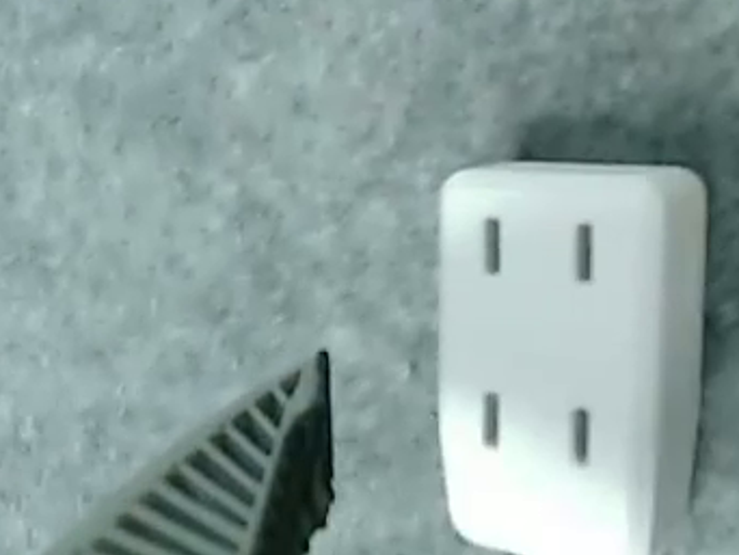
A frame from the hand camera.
<question>What is the true 3D distance from the white outlet socket seen at (573, 355) to the surface at (189, 299)?</question>
<answer>0.096 metres</answer>
<question>In this image, which is closer: the white outlet socket seen at (573, 355) or the surface at (234, 44)?</question>
<answer>the white outlet socket seen at (573, 355)</answer>
<question>Which object lies further away from the lens, the surface at (569, 152) or the surface at (215, 182)?</question>
<answer>the surface at (215, 182)</answer>
<question>Estimate the distance between the camera and the surface at (342, 247).</question>
<answer>0.174 metres</answer>
<question>Camera distance of the surface at (238, 193)?</question>
<answer>0.187 metres</answer>
<question>Tell me which of the surface at (189, 299) and the surface at (398, 275) is more distant from the lens.</question>
<answer>the surface at (189, 299)</answer>
